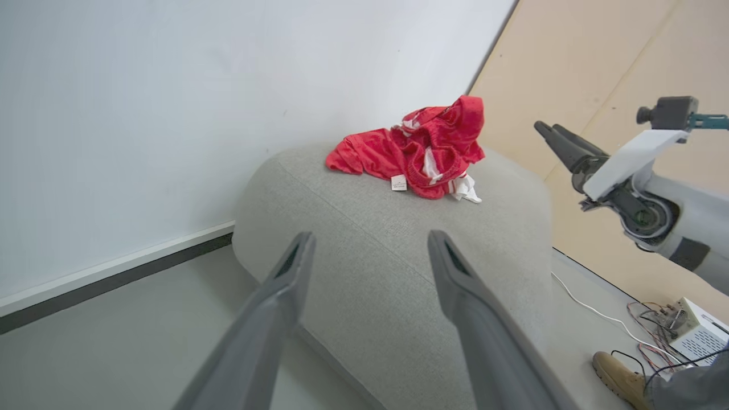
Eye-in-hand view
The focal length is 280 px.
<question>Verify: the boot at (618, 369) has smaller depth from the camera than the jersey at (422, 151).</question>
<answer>no</answer>
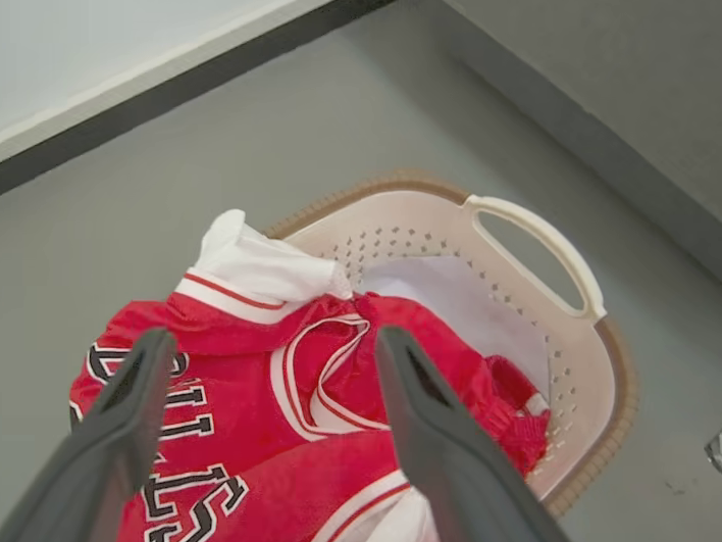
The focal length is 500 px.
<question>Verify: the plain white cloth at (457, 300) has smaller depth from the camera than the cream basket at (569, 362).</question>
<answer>no</answer>
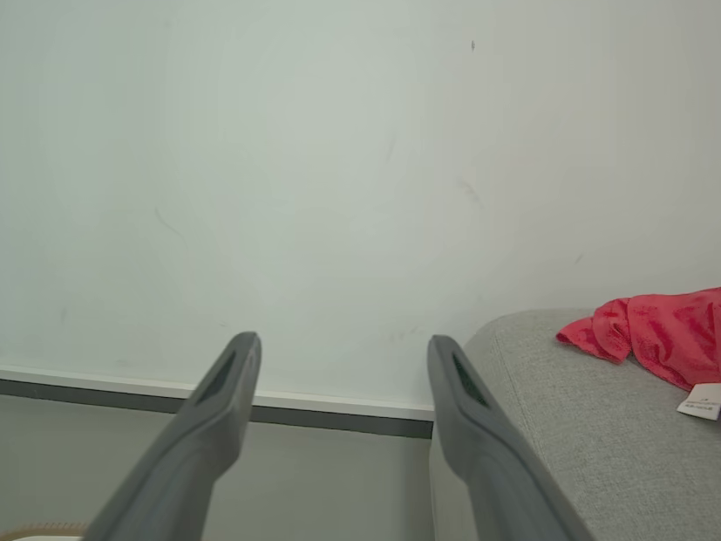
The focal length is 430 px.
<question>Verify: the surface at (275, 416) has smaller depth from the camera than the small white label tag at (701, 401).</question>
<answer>no</answer>
